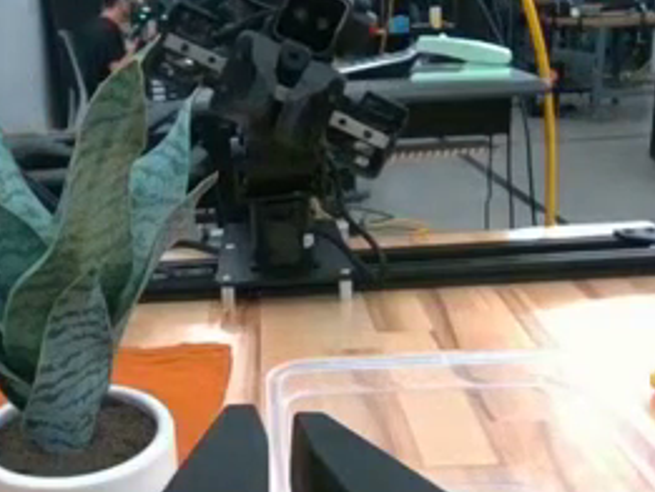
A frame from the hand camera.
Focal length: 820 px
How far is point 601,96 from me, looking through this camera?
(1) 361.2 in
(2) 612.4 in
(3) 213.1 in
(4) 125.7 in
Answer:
(3) 213.1 in
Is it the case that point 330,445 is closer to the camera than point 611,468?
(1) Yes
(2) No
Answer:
(1) Yes
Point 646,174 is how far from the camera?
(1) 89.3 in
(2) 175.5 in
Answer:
(2) 175.5 in
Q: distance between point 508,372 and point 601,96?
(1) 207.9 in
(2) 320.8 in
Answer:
(1) 207.9 in
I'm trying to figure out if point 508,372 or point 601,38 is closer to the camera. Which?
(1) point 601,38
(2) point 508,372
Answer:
(2) point 508,372
